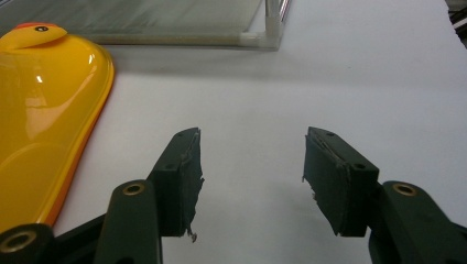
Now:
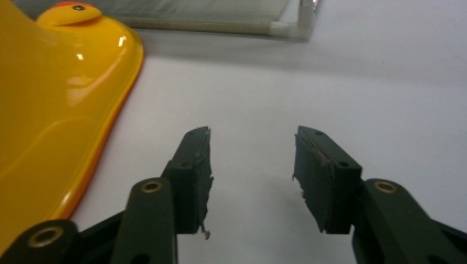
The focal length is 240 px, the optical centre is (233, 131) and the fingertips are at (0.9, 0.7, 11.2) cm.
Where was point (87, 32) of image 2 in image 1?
[52, 53]
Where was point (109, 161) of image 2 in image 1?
[82, 185]
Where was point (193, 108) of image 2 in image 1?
[168, 124]
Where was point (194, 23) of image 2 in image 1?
[164, 37]
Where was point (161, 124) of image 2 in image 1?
[135, 143]
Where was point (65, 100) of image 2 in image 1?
[30, 126]
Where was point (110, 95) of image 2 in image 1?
[80, 116]
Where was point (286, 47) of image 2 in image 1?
[257, 57]
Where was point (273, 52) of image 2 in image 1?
[245, 62]
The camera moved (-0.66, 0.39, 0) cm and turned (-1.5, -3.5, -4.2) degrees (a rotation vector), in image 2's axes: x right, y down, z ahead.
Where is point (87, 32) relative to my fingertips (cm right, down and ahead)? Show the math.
In image 1: (52, 53)
Lens distortion: small
With the camera's turn undone = (52, 53) rotated by (1.5, 3.5, 4.2) degrees = (79, 37)
Shift in x = 79 - 87 = -8 px, too small to triangulate
Depth by eye ≈ 18.4 cm
Right of the camera ≈ -11.3 cm
Down from the camera ≈ -7.7 cm
From the fingertips = (right, down, depth) - fingertips = (-11.3, -7.7, 18.4) - (0.9, 0.7, 11.2) = (-12.2, -8.4, 7.2) cm
If I closed now, would that point be between the fingertips? no
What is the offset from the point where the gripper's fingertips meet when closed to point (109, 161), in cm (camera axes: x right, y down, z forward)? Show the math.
In image 1: (82, 185)
Lens distortion: small
With the camera's turn undone = (82, 185) rotated by (1.5, 3.5, 4.2) degrees = (99, 166)
Shift in x = 99 - 109 = -10 px
Pixels from centre = 99 - 233 = -134 px
Depth = (focal length × move right - pixels from centre × move ahead) / shift = (240 × (-0.66) - (-134) × 0) / (-10) = (-158.4 - 0) / (-10) = -158.4 / (-10) = 15.8 cm
Right of the camera = (x - centre x) × depth / focal length = (109 - 233) × 15.8 / 240 = -8.2 cm
Down from the camera = (y - centre y) × depth / focal length = (161 - 131) × 15.8 / 240 = 2.0 cm
From the fingertips = (right, down, depth) - fingertips = (-8.2, 2.0, 15.8) - (0.9, 0.7, 11.2) = (-9.1, 1.3, 4.6) cm
If I closed now, would that point be between the fingertips? no
